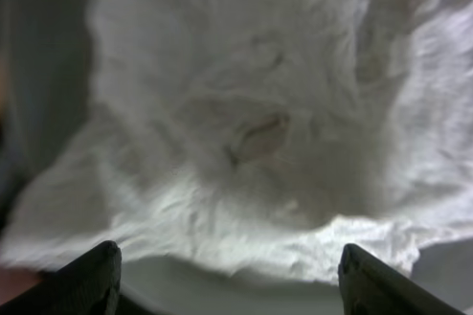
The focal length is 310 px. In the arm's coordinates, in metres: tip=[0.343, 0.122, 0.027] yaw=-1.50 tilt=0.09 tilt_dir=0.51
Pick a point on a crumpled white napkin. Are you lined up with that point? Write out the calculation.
Crumpled white napkin: pixel (259, 117)
Where the gripper would land: (229, 234)
Gap right in the picture ≈ 0.009 m
Gap up in the picture ≈ 0.039 m
Picture right, in the arm's axes = (cos(yaw), sin(yaw)) = (cos(-1.50), sin(-1.50)) = (0.071, -0.997)
Picture up, in the arm's axes = (-sin(yaw), cos(yaw)) = (0.997, 0.071)
Move = gap right × picture right + gap up × picture up = 0.009 × (0.071, -0.997) + 0.039 × (0.997, 0.071) = (0.040, -0.006) m
New position = tip + move = (0.343, 0.122) + (0.040, -0.006) = (0.383, 0.116) m
Length of the move = √(0.040² + (-0.006)²) = 0.040 m
Lined up (within 0.02 m)? 0.040 ≥ 0.02, so no
